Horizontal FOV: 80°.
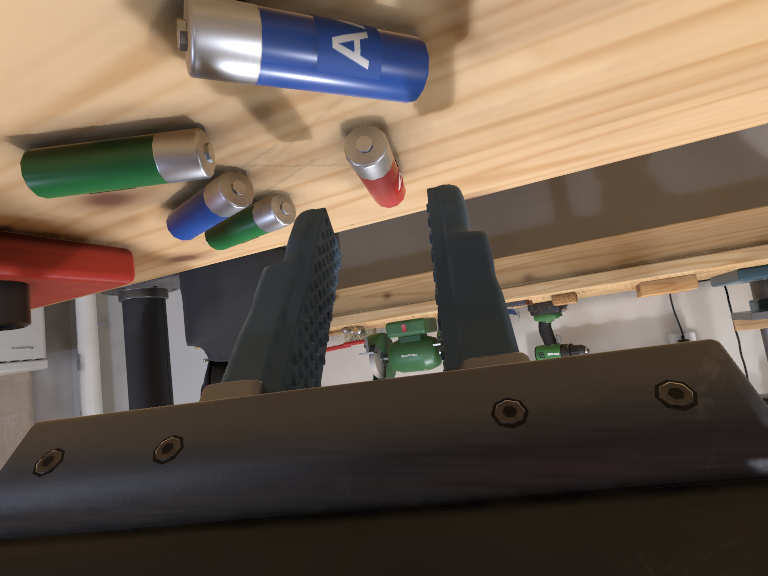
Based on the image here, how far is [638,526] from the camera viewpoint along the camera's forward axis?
0.048 metres

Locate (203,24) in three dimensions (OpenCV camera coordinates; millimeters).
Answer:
(-32, -46, 81)

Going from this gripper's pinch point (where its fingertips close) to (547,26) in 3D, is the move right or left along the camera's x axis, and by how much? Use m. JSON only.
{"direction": "right", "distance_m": 0.039}

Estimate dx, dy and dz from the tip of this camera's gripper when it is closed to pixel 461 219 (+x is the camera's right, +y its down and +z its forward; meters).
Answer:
(0.022, 0.003, -0.027)

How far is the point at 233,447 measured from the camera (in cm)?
6.7

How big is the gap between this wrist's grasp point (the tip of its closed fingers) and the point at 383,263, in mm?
2033

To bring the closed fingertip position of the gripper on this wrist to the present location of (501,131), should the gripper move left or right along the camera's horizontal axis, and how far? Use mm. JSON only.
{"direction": "right", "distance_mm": 42}

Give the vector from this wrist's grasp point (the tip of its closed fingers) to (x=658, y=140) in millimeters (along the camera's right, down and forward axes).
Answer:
(115, -40, 39)

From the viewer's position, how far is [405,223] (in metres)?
2.147

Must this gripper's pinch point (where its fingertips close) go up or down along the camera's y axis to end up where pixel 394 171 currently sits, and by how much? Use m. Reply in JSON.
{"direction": "up", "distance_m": 0.019}

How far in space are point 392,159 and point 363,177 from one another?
0.037 ft

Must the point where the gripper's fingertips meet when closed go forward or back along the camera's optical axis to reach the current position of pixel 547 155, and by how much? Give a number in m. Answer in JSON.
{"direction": "forward", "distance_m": 0.039}

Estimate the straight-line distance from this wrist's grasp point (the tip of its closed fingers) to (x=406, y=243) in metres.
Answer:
1.998

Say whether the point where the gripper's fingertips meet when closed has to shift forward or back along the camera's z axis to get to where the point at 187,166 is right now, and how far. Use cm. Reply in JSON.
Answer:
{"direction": "back", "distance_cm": 2.4}

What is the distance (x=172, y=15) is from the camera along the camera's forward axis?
3.50 inches

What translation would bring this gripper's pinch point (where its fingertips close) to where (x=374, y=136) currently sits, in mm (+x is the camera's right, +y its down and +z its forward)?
(-2, -26, -10)

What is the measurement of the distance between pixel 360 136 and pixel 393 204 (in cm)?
4.6

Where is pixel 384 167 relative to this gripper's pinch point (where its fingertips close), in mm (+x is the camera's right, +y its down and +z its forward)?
(1, -17, -4)

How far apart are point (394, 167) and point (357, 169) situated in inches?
0.71

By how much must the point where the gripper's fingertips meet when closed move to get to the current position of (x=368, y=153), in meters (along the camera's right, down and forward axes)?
(-0.004, -0.020, -0.010)
